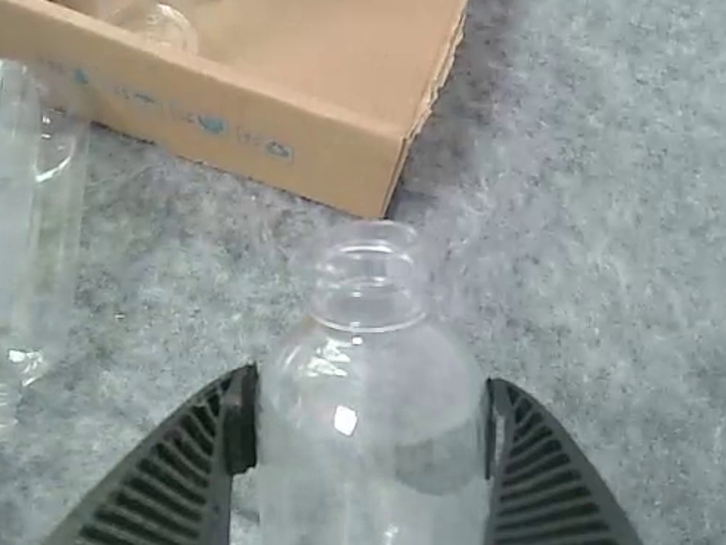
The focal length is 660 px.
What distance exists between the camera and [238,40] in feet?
0.913

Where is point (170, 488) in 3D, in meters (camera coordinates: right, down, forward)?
(-0.029, 0.033, 0.100)

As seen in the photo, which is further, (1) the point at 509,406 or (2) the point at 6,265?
(2) the point at 6,265

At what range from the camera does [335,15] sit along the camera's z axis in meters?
0.287

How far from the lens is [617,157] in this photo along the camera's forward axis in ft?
0.868

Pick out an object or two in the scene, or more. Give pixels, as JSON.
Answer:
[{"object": "uncapped clear bottle", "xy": [369, 507]}]

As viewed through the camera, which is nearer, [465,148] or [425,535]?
[425,535]

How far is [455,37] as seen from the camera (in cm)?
21.5

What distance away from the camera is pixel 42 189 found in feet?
0.771

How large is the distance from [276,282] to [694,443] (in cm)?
15.0

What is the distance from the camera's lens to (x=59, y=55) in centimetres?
22.0

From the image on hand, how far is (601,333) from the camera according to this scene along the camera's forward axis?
9.19 inches

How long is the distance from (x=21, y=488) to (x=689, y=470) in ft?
0.688

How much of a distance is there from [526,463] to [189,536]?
0.053 metres

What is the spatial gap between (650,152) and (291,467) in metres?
0.205

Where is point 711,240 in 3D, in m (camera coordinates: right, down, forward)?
(0.131, -0.012, 0.252)

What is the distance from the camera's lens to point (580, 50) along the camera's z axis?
11.26 inches
